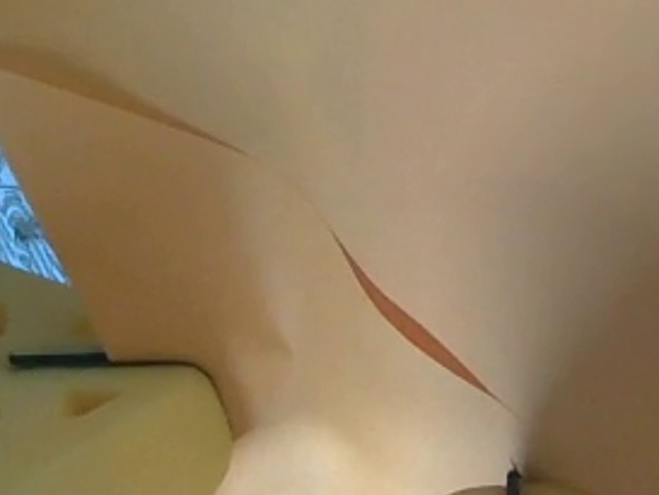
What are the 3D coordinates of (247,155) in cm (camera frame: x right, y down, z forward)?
(-0.8, -1.0, 10.2)

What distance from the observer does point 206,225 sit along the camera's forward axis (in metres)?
0.107

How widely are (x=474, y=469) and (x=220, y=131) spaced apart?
0.142ft

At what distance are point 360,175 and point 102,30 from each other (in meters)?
0.033

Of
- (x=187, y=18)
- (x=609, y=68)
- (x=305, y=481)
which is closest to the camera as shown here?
(x=609, y=68)

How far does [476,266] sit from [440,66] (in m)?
0.018

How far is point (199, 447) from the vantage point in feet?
0.393

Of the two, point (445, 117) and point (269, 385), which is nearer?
point (445, 117)

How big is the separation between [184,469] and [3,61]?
0.166ft

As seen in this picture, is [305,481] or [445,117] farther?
[305,481]

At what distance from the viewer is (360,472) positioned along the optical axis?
4.34 inches

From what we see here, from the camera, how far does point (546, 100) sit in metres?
0.069

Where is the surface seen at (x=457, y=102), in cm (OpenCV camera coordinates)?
(1.0, -1.2, 7.6)

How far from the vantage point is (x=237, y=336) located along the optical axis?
11.4 cm

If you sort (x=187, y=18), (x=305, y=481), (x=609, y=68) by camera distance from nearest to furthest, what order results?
(x=609, y=68)
(x=187, y=18)
(x=305, y=481)

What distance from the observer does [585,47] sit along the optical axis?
6.4cm

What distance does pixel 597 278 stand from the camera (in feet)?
0.236

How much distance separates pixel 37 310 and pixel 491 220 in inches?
2.74

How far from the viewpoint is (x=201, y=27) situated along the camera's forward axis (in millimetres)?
97

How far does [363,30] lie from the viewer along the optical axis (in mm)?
83

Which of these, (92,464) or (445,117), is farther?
(92,464)

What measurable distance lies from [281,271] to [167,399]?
2.2 cm

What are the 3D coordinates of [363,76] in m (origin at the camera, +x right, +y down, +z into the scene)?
(0.003, -0.015, 0.085)
